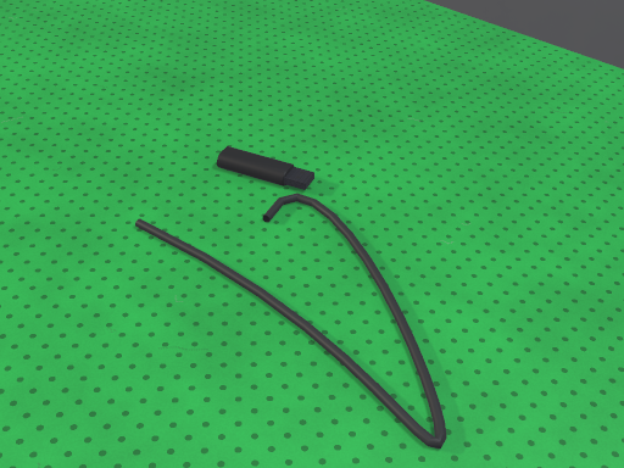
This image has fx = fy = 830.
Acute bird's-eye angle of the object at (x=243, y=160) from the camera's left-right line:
24°
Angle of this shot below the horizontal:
37°
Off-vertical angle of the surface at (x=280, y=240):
90°
